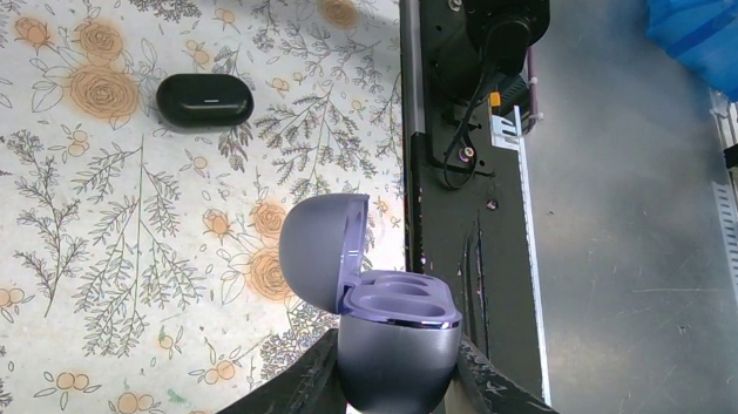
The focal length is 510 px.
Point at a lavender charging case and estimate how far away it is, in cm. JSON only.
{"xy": [398, 331], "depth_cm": 10.6}
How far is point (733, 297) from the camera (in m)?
0.639
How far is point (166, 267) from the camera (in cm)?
33.8
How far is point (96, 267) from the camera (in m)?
0.319
